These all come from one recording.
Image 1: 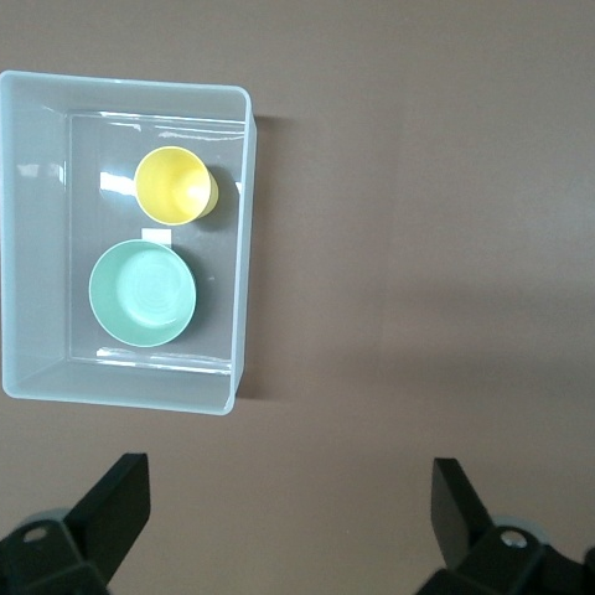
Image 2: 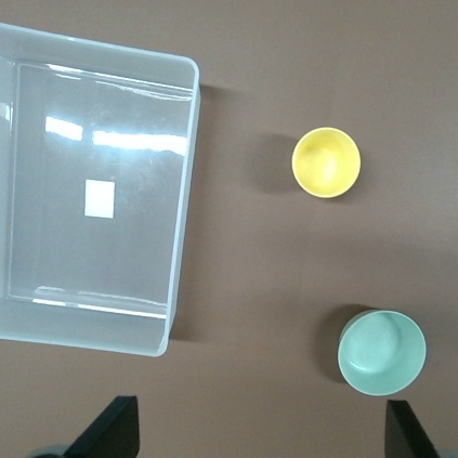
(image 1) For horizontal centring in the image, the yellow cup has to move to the right.
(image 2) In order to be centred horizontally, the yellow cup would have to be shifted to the left.
